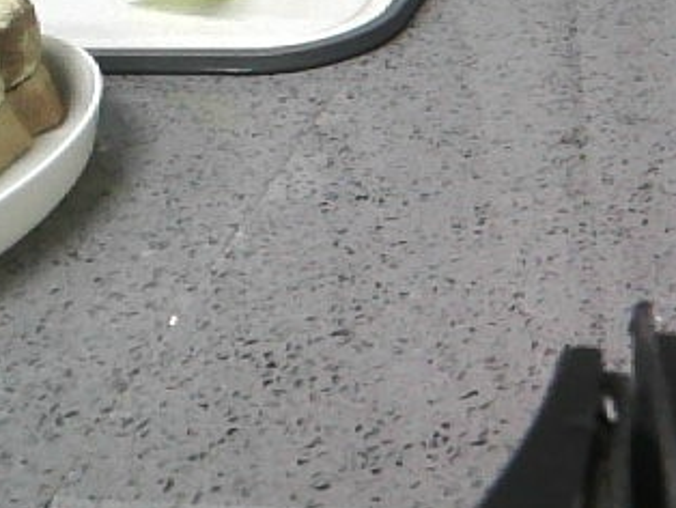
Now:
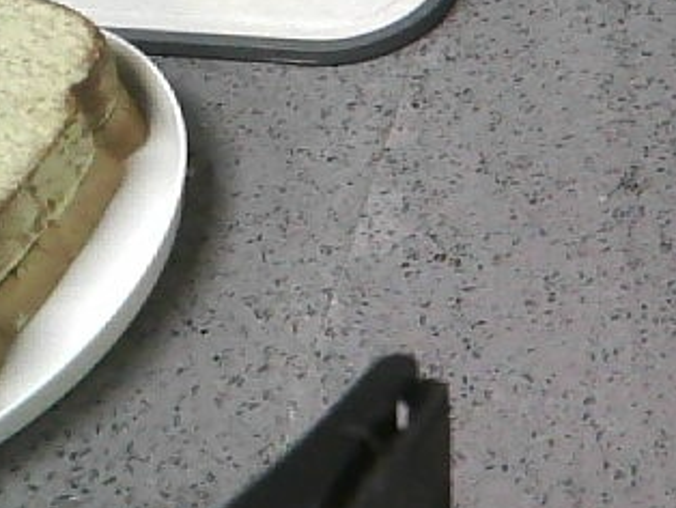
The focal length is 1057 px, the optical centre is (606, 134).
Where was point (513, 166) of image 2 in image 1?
[448, 133]
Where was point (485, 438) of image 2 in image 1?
[396, 329]
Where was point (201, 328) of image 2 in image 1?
[86, 258]
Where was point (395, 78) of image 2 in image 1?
[331, 80]
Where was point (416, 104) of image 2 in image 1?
[351, 96]
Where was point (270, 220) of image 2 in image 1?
[181, 178]
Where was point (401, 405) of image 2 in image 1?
on the gripper
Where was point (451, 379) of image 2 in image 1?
[362, 286]
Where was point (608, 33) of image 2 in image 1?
[552, 46]
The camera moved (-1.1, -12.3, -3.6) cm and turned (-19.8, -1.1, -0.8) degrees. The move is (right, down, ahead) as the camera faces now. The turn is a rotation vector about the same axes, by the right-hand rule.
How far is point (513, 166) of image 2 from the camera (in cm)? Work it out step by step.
Match in image 1: (448, 133)
Lens distortion: small
Corrected for the turn = (448, 133) rotated by (19.8, 1.1, 0.8) degrees = (462, -249)
Parallax in y = -249 - 166 = -415 px
Pixels from centre = -249 - 134 = -383 px
Depth = (focal length * move down - pixels from centre * move ahead) / parallax = (1057 * (-12.3) - (-383) * (-3.6)) / (-415) = (-13001.1 - 1378.8) / (-415) = -14379.9 / (-415) = 34.7 cm
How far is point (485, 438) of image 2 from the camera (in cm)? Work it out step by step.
Match in image 1: (396, 329)
Lens distortion: small
Corrected for the turn = (396, 329) rotated by (19.8, 1.1, 0.8) degrees = (418, -43)
Parallax in y = -43 - 438 = -481 px
Pixels from centre = -43 - 134 = -177 px
Depth = (focal length * move down - pixels from centre * move ahead) / parallax = (1057 * (-12.3) - (-177) * (-3.6)) / (-481) = (-13001.1 - 637.2) / (-481) = -13638.3 / (-481) = 28.4 cm
